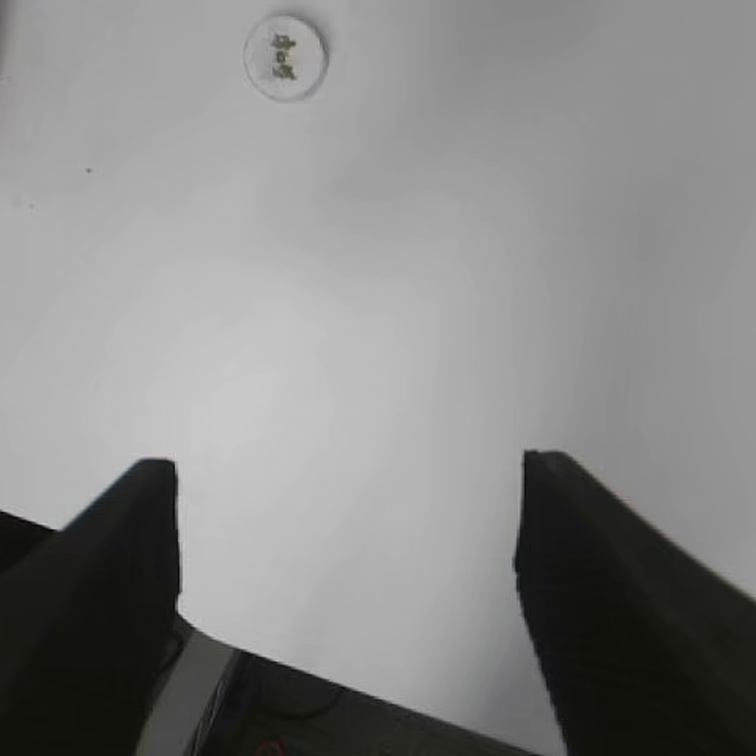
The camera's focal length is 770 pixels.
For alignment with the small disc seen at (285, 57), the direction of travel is left.
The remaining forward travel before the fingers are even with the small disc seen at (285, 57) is 0.198 m.
